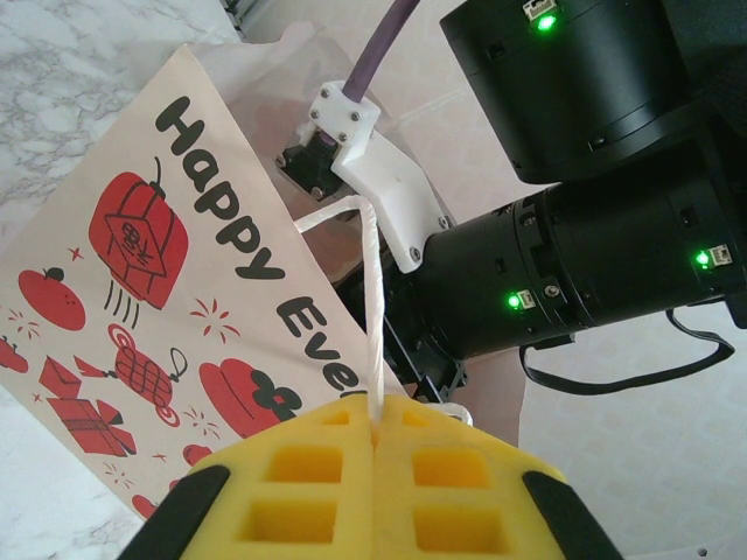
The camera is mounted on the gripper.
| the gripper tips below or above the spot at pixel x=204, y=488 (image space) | above |
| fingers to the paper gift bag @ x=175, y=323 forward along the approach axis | 4 inches |
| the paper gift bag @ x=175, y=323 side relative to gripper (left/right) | left |
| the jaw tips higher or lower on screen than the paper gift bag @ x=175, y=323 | lower |
